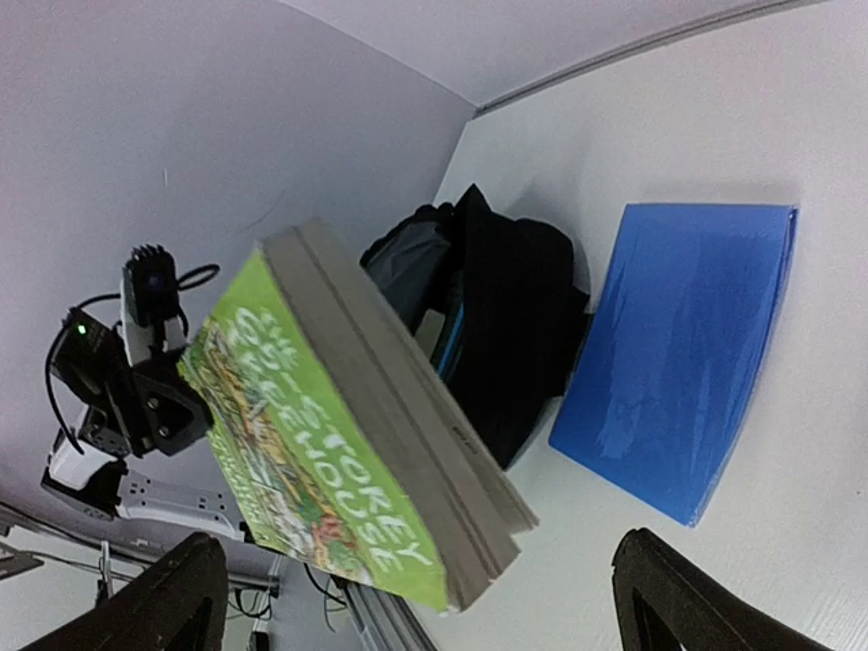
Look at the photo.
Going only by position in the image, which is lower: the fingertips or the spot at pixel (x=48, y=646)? The spot at pixel (x=48, y=646).
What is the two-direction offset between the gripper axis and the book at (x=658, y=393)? Right 0.170 meters and down 0.096 meters.
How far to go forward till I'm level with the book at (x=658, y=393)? Approx. 0.196 meters.
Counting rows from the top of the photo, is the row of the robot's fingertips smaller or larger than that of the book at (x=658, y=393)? Larger.
